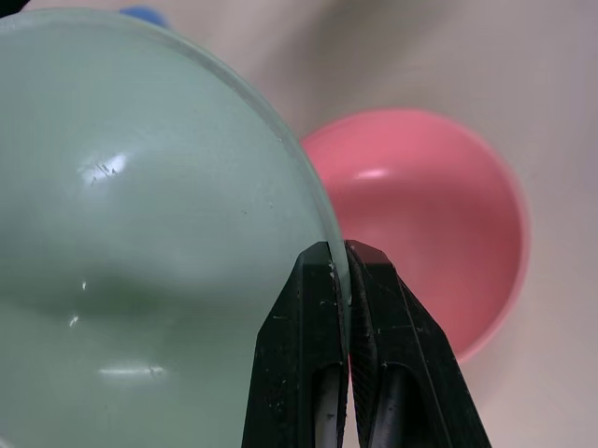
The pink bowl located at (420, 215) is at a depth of 21cm.
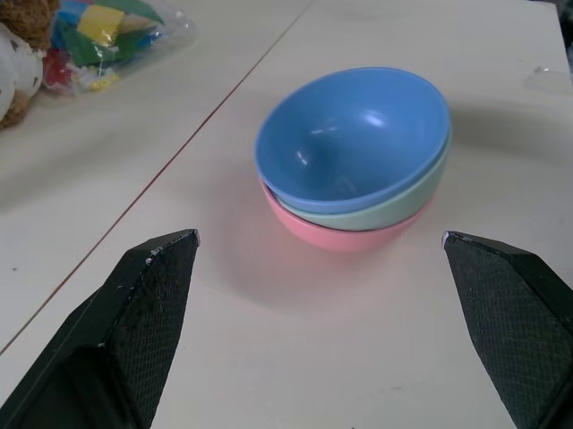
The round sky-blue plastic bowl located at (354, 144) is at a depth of 29cm.
